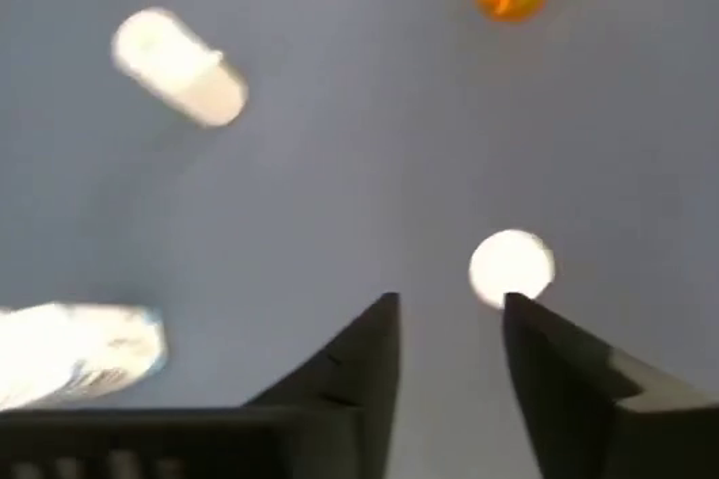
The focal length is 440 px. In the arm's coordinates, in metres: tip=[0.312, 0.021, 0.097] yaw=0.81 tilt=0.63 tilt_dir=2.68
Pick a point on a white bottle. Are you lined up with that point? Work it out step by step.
White bottle: pixel (72, 352)
Spot straight below the gripper: (491, 332)
Gap right in the image ≈ -0.170 m
Gap up in the image ≈ -0.010 m
Image right, in the arm's axes = (cos(yaw), sin(yaw)) = (cos(0.81), sin(0.81)) = (0.689, 0.724)
Image up, in the arm's axes = (-sin(yaw), cos(yaw)) = (-0.724, 0.689)
Move = gap right · image right + gap up · image up = -0.170 · (0.689, 0.724) + (-0.010) · (-0.724, 0.689) = (-0.110, -0.130) m
New position = tip + move = (0.312, 0.021) + (-0.110, -0.130) = (0.202, -0.109) m
Distance to move = √((-0.110)² + (-0.130)²) = 0.170 m
Lined up (within 0.02 m)? 0.170 ≥ 0.02, so no
